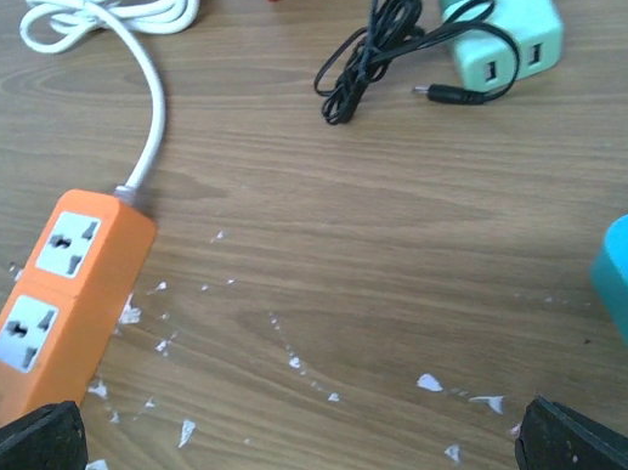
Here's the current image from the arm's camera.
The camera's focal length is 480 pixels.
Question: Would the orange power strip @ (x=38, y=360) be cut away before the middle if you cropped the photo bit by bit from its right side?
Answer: no

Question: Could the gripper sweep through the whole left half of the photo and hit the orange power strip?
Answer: yes

